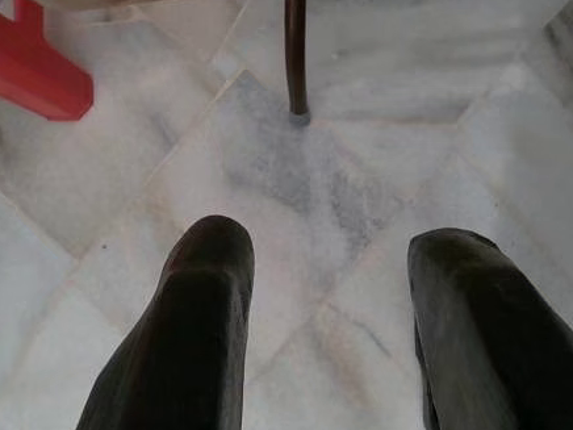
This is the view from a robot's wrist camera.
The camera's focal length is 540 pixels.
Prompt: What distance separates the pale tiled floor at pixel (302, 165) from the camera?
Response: Roughly 25.8 inches

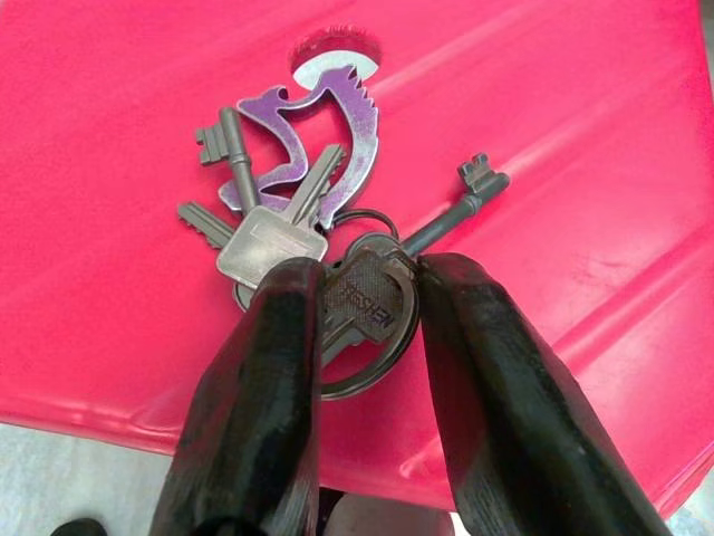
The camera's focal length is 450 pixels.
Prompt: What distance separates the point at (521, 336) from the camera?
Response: Roughly 2.5 inches

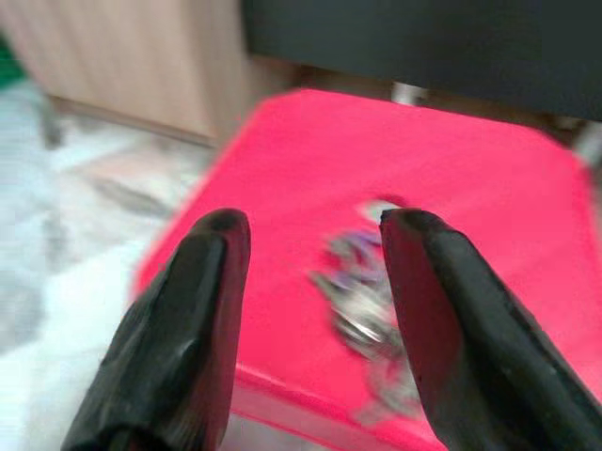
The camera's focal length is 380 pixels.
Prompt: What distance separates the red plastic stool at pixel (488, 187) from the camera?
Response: Roughly 10.0 inches

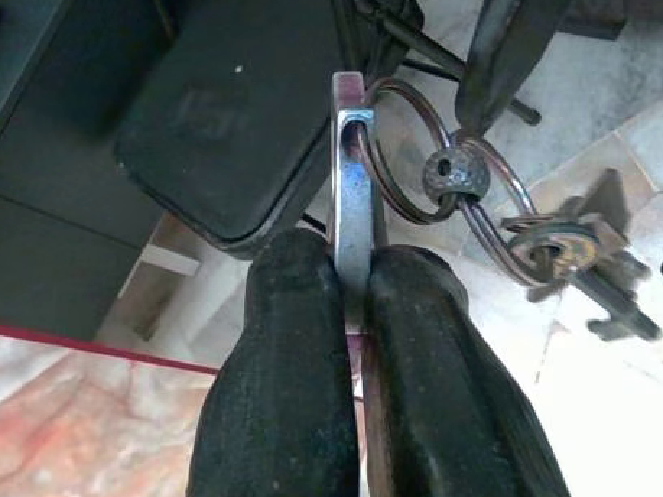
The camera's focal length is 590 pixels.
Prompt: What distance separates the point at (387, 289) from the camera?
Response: Roughly 3.2 inches

